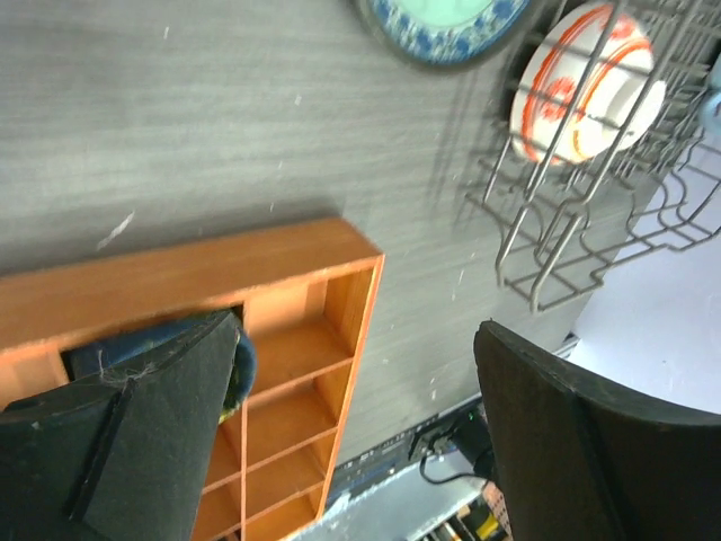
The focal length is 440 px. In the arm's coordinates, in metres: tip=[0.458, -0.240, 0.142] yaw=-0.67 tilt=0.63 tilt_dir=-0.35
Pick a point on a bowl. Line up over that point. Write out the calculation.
Bowl: pixel (554, 70)
Spot straight below the gripper: (218, 175)
Offset right in the picture ~ 0.217 m
Offset up in the picture ~ 0.029 m
Picture right, in the arm's axes = (cos(yaw), sin(yaw)) = (cos(-0.67), sin(-0.67)) = (0.784, -0.621)
Picture up, in the arm's axes = (-sin(yaw), cos(yaw)) = (0.621, 0.784)
Move = offset right * picture right + offset up * picture up = 0.217 * (0.784, -0.621) + 0.029 * (0.621, 0.784) = (0.188, -0.112) m
Target = tip + move = (0.458, -0.240) + (0.188, -0.112) = (0.646, -0.352) m
Distance to move = sqrt(0.188**2 + (-0.112)**2) = 0.219 m
Already lined up (within 0.02 m)? 0.219 >= 0.02, so no
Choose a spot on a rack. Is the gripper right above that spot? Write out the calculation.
Rack: pixel (299, 282)
Spot straight below the gripper: (218, 175)
Offset right in the picture ~ 0.018 m
Offset up in the picture ~ -0.048 m
Picture right, in the arm's axes = (cos(yaw), sin(yaw)) = (cos(-0.67), sin(-0.67)) = (0.784, -0.621)
Picture up, in the arm's axes = (-sin(yaw), cos(yaw)) = (0.621, 0.784)
Move = offset right * picture right + offset up * picture up = 0.018 * (0.784, -0.621) + (-0.048) * (0.621, 0.784) = (-0.016, -0.049) m
Target = tip + move = (0.458, -0.240) + (-0.016, -0.049) = (0.442, -0.289) m
Distance to move = sqrt((-0.016)**2 + (-0.049)**2) = 0.052 m
Lined up (within 0.02 m)? 0.052 >= 0.02, so no
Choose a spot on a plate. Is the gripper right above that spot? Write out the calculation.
Plate: pixel (432, 33)
Spot straight below the gripper: (218, 175)
Offset right in the picture ~ 0.130 m
Offset up in the picture ~ 0.055 m
Picture right, in the arm's axes = (cos(yaw), sin(yaw)) = (cos(-0.67), sin(-0.67)) = (0.784, -0.621)
Picture up, in the arm's axes = (-sin(yaw), cos(yaw)) = (0.621, 0.784)
Move = offset right * picture right + offset up * picture up = 0.130 * (0.784, -0.621) + 0.055 * (0.621, 0.784) = (0.136, -0.038) m
Target = tip + move = (0.458, -0.240) + (0.136, -0.038) = (0.594, -0.278) m
Distance to move = sqrt(0.136**2 + (-0.038)**2) = 0.141 m
Lined up (within 0.02 m)? 0.141 >= 0.02, so no
